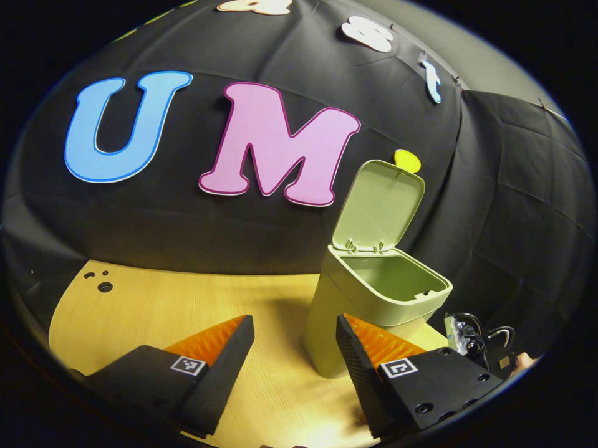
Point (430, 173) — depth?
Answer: 66.9 cm or so.
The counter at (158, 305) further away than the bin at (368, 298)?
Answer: yes
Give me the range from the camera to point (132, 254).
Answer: Somewhere near 43.3 cm.
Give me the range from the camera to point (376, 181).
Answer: Estimated at 32.6 cm.
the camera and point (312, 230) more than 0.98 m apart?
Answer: no
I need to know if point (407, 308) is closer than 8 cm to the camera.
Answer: no
